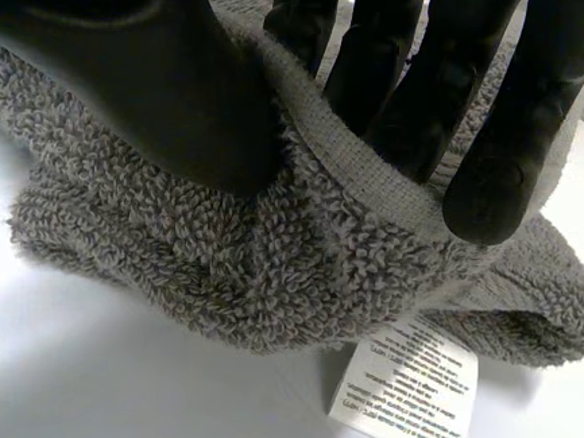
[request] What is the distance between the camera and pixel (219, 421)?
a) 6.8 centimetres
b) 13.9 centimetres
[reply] b
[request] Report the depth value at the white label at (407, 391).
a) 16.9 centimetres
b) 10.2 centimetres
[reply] a
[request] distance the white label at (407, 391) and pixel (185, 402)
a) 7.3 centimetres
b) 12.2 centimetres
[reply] a
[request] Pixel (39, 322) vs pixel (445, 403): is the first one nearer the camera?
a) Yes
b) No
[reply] a
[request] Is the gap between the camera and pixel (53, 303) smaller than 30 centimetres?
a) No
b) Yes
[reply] b
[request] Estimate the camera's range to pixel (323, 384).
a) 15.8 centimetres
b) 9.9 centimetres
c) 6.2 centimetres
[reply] a
